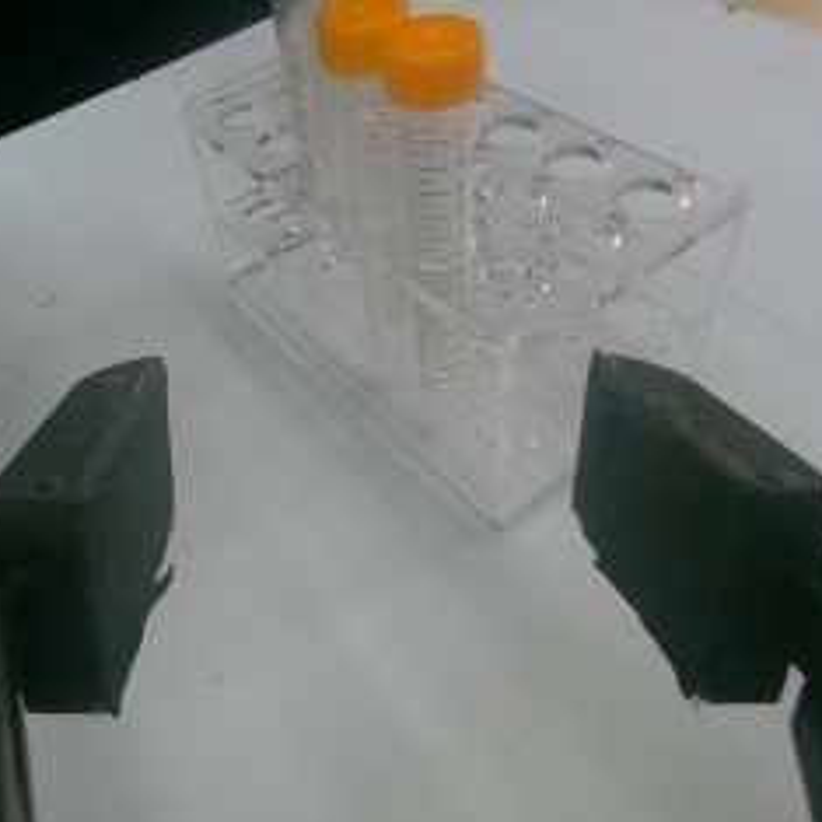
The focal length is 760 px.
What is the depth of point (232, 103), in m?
0.248
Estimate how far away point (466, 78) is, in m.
0.149
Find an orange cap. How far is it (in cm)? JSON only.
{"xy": [438, 43], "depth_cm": 14.8}
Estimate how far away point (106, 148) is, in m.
0.382
